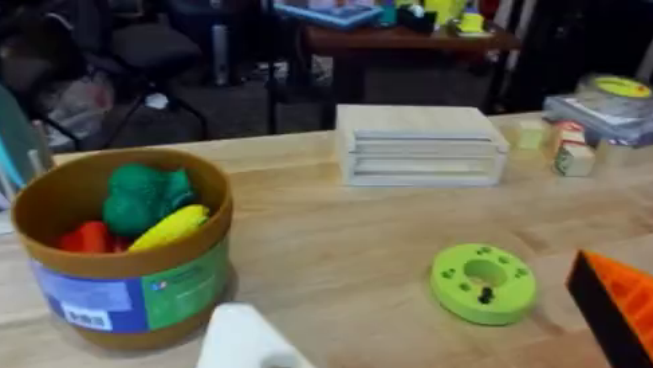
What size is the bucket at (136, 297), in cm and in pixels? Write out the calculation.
Real size ~ 15.3 cm
Opposite edges: (122, 151), (122, 348)
Size in pixels = 348 - 151 = 197 px
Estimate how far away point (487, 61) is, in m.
3.685
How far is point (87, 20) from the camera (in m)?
2.038
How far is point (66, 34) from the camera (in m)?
2.457
